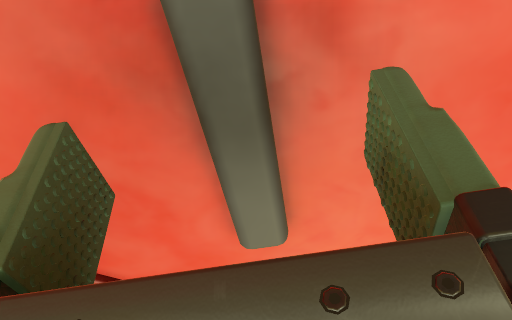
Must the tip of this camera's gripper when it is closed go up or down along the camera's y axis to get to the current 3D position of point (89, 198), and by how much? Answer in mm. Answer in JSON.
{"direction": "down", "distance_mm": 20}

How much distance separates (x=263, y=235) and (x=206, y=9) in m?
0.130

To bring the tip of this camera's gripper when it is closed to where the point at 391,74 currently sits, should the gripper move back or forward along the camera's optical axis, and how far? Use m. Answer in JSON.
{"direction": "back", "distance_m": 0.021}

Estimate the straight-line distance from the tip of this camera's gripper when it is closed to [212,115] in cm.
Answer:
2.3

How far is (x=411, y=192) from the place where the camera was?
0.093m

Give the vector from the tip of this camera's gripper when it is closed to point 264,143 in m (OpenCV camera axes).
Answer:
(0.013, 0.000, 0.033)

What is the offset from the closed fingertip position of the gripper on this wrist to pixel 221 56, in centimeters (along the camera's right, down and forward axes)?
(-0.2, -2.9, 0.1)

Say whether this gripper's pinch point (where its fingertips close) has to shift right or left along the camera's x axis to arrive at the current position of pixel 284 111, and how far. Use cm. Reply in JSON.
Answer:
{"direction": "right", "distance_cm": 2.3}

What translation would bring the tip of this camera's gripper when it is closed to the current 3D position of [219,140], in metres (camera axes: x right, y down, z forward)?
(-0.005, -0.001, 0.029)

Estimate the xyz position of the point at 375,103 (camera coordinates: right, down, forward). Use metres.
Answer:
(0.036, -0.017, 0.115)

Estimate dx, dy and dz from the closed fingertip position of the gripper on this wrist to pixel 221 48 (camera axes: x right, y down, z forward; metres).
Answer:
(-0.002, -0.031, -0.001)

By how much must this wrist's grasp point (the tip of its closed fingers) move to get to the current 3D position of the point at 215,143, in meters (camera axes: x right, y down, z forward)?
(-0.007, 0.000, 0.031)

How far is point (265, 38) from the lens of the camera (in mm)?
144

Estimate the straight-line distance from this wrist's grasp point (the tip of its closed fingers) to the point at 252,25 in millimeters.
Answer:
39

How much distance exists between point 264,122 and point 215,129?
0.020m

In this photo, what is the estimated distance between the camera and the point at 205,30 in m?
0.125

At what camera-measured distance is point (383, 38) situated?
0.148 metres

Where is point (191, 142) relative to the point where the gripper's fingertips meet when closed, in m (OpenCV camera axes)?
(-0.021, -0.001, 0.048)

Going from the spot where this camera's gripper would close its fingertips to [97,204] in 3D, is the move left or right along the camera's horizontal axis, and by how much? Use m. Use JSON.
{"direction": "left", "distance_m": 0.045}
